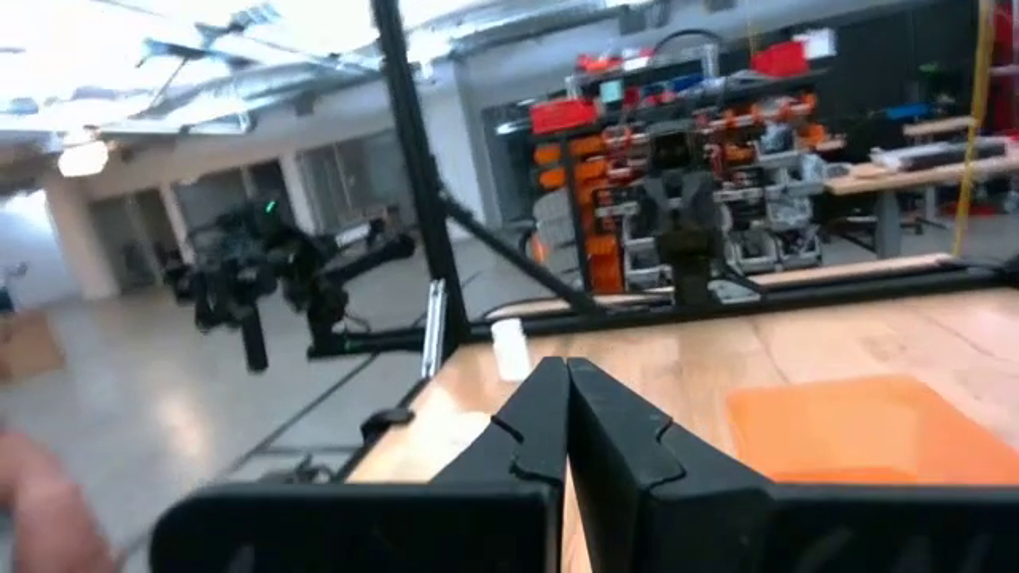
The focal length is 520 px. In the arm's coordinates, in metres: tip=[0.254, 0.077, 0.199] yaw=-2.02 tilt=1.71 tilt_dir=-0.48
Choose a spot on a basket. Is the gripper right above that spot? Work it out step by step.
Basket: at (868, 428)
Spot straight below the gripper: below the picture
Gap right in the picture: about 0.213 m
Gap up in the picture: about 0.225 m
Picture right, in the arm's axes = (cos(yaw), sin(yaw)) = (cos(-2.02), sin(-2.02)) = (-0.434, -0.901)
Picture up, in the arm's axes = (-sin(yaw), cos(yaw)) = (0.901, -0.434)
Move = gap right * picture right + gap up * picture up = 0.213 * (-0.434, -0.901) + 0.225 * (0.901, -0.434) = (0.110, -0.290) m
New position = tip + move = (0.254, 0.077) + (0.110, -0.290) = (0.364, -0.213) m
Length of the move = sqrt(0.110^2 + (-0.290)^2) = 0.310 m
Lined up (within 0.02 m)? 0.310 >= 0.02, so no
